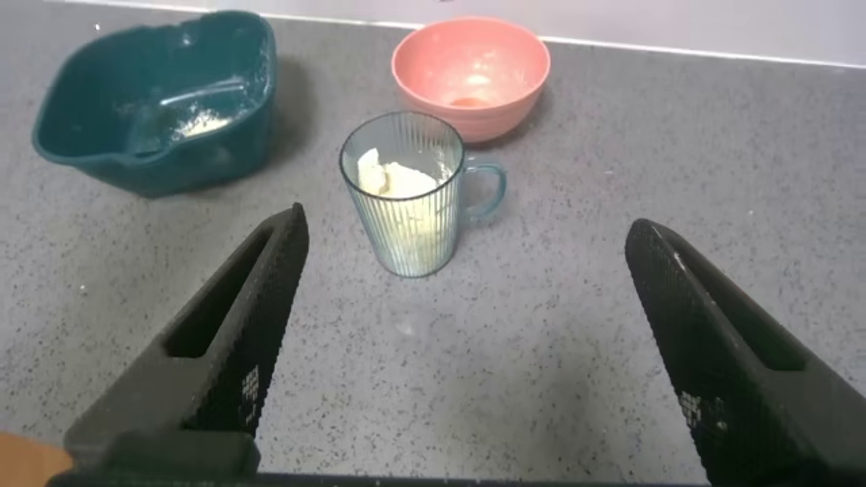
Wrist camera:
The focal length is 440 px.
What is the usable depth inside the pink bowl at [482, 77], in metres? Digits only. 0.06
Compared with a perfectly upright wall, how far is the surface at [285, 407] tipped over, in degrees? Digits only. 90
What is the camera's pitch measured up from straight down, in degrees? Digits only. 35
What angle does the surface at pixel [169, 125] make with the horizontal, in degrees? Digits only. 5
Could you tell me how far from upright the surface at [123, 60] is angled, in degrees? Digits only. 16
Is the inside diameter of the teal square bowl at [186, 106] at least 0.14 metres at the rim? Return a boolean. True
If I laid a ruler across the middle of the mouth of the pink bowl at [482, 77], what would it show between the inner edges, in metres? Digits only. 0.14
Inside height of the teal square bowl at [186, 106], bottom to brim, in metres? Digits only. 0.08
